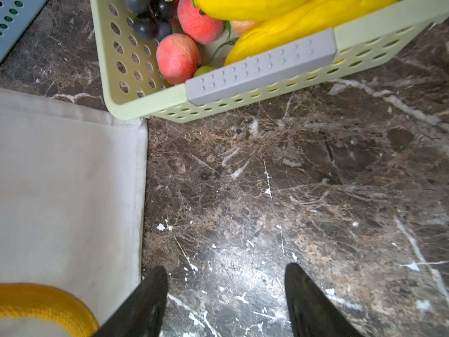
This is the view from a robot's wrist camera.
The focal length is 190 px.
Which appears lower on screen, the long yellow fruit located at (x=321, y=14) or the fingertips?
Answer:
The fingertips
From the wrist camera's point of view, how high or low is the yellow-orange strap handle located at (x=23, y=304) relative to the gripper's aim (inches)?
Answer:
Down 1.3 in
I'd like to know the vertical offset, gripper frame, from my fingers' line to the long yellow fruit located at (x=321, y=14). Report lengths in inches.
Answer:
Up 4.5 in
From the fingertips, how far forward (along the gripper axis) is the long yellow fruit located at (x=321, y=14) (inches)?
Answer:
3.3 in
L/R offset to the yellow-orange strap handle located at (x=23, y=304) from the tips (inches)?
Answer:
Left 4.8 in
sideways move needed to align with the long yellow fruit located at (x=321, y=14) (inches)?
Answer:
Right 2.4 in
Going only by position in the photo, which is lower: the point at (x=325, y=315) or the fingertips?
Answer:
The point at (x=325, y=315)
